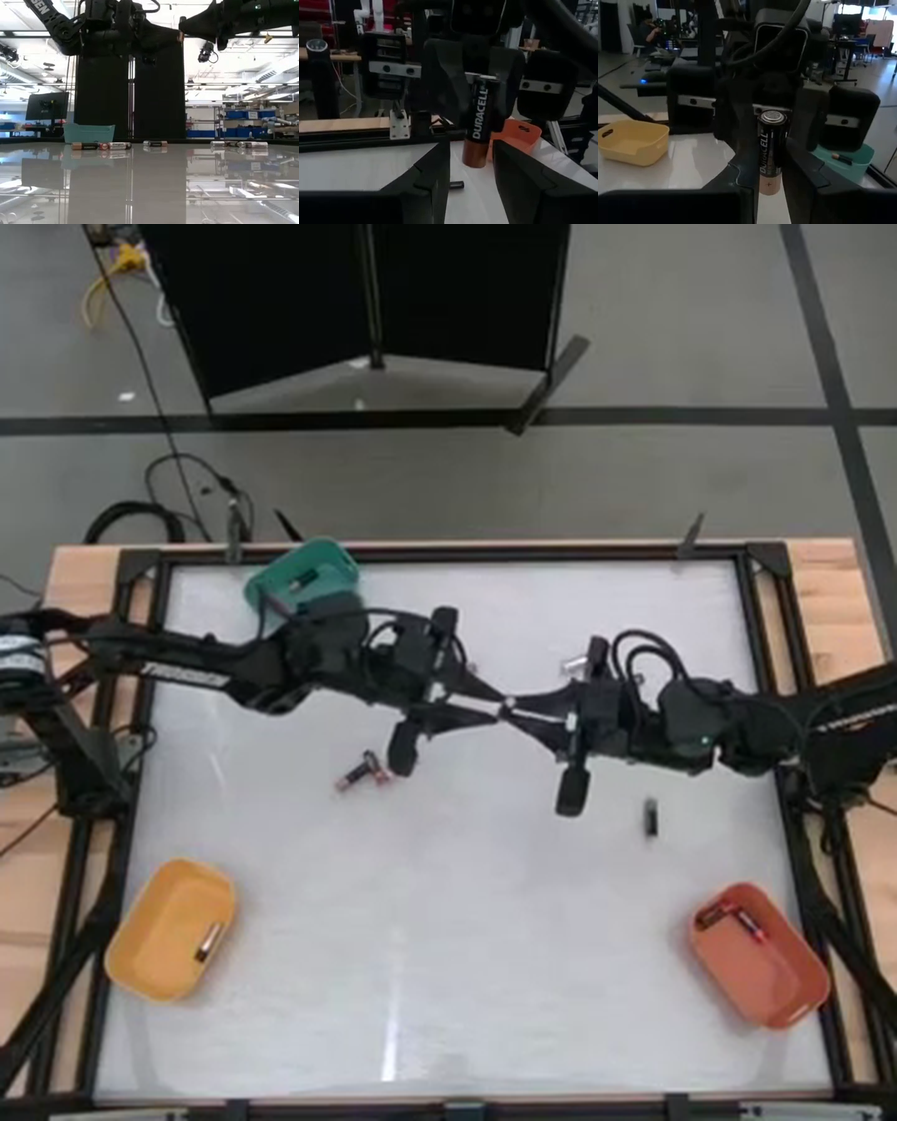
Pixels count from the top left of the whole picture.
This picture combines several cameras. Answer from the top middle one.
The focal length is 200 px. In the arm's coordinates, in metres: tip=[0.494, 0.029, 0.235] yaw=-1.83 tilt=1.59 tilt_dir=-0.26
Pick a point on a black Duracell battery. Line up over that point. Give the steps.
Black Duracell battery: pixel (478, 121)
Where the gripper would land: (469, 148)
Gap right in the image ≈ 0.002 m
Gap up in the image ≈ -0.003 m
Image right, in the arm's axes = (cos(yaw), sin(yaw)) = (cos(-1.83), sin(-1.83)) = (-0.256, -0.967)
Image up, in the arm's axes = (-sin(yaw), cos(yaw)) = (0.967, -0.256)
Move = gap right · image right + gap up · image up = 0.002 · (-0.256, -0.967) + (-0.003) · (0.967, -0.256) = (-0.003, -0.001) m
New position = tip + move = (0.494, 0.029) + (-0.003, -0.001) = (0.491, 0.028) m
Distance to move = √((-0.003)² + (-0.001)²) = 0.003 m
Lined up before the move (within 0.02 m)? 0.003 < 0.02, so yes
